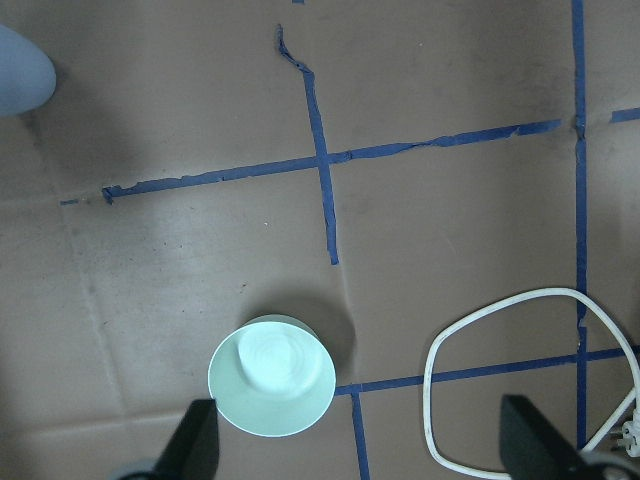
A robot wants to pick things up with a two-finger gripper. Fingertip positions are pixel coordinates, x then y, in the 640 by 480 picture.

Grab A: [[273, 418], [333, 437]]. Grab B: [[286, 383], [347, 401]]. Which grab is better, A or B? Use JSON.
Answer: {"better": "B", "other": "finger_hits_object"}

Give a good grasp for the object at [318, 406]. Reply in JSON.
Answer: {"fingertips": [[204, 354], [244, 361]]}

